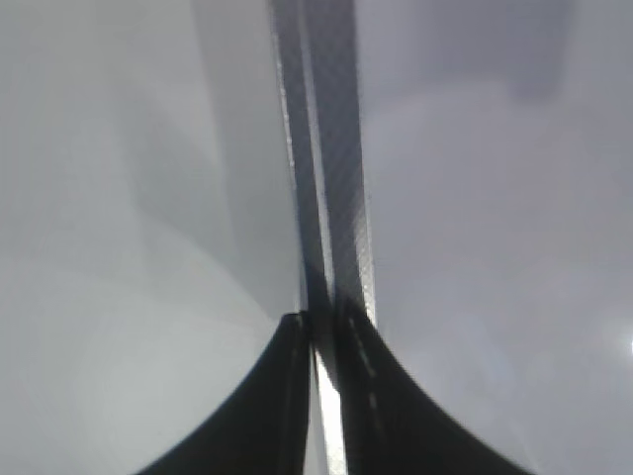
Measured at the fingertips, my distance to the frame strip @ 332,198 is 41 mm.
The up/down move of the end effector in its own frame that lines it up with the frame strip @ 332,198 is 40 mm up.
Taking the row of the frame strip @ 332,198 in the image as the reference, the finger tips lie below it.
